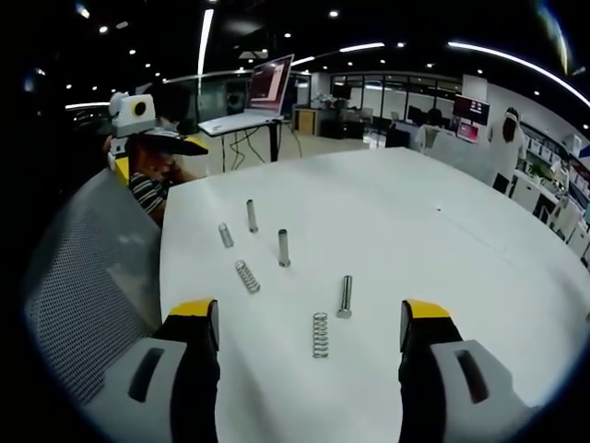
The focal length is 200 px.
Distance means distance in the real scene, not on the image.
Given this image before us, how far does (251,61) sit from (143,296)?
6186mm

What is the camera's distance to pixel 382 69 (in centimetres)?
379.4

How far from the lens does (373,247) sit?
30.3cm

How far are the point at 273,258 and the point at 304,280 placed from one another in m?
0.06

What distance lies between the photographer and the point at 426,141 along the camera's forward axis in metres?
1.02

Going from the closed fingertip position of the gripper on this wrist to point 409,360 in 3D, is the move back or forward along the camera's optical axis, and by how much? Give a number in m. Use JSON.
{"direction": "back", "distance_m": 0.075}

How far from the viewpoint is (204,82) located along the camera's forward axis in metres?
3.99

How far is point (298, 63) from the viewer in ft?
14.38

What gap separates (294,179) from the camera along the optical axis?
539 mm

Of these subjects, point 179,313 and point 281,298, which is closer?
point 179,313

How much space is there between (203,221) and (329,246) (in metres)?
0.25

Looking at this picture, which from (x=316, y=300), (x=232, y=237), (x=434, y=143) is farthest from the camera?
(x=434, y=143)

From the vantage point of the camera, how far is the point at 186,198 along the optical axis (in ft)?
1.47

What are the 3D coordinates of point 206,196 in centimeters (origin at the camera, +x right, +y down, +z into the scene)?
(-24.8, -6.1, 45.9)

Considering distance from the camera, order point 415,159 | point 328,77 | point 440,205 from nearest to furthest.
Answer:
point 440,205
point 415,159
point 328,77

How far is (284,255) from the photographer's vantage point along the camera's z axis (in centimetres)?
26.3

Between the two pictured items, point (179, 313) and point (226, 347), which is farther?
point (226, 347)

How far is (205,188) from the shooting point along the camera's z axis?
497mm

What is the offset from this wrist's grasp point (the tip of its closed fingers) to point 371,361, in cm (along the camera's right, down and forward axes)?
(6.8, 8.4, 2.8)

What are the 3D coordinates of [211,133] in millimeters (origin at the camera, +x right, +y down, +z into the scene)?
(-273, -260, 503)

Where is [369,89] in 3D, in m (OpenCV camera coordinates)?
(1.861, -3.609, 4.346)

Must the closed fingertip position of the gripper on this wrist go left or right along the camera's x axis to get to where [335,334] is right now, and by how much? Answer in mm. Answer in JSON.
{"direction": "right", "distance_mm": 32}

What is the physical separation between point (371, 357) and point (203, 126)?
0.79 m

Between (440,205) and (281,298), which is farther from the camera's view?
(440,205)

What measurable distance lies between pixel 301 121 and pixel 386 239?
15.779ft

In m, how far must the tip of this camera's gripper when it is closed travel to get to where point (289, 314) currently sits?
0.10

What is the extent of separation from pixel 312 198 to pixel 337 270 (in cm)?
21.6
